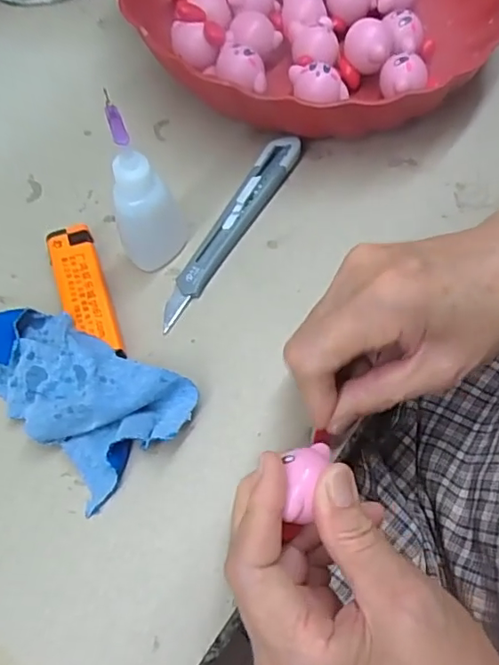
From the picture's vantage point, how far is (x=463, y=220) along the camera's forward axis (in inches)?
12.21

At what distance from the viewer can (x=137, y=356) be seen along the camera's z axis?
27.9 cm

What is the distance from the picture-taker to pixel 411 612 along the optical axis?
16.5 cm

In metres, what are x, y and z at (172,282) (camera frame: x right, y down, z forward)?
(-0.040, -0.026, 0.300)

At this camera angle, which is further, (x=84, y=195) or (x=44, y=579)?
(x=84, y=195)

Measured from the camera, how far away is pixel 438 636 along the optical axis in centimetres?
16.2

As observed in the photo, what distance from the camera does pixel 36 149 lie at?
1.149 feet

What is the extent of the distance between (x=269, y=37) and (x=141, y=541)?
0.310 meters

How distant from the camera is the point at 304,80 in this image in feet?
1.091

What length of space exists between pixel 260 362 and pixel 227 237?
0.076 metres

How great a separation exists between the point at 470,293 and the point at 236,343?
123 millimetres

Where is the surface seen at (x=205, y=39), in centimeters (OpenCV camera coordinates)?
(-2.4, -17.6, 35.0)

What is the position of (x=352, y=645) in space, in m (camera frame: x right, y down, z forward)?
(0.033, 0.102, 0.160)

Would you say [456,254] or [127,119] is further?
[127,119]

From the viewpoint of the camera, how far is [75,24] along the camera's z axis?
1.352 feet

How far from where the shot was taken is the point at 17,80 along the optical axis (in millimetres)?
386

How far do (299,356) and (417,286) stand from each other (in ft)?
0.172

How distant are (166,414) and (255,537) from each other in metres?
0.093

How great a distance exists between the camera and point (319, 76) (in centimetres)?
32.7

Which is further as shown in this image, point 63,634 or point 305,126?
point 305,126

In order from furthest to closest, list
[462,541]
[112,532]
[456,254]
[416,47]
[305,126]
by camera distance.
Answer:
[416,47] > [305,126] > [462,541] > [112,532] > [456,254]

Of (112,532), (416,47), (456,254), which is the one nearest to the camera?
(456,254)

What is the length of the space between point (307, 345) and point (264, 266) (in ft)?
0.349
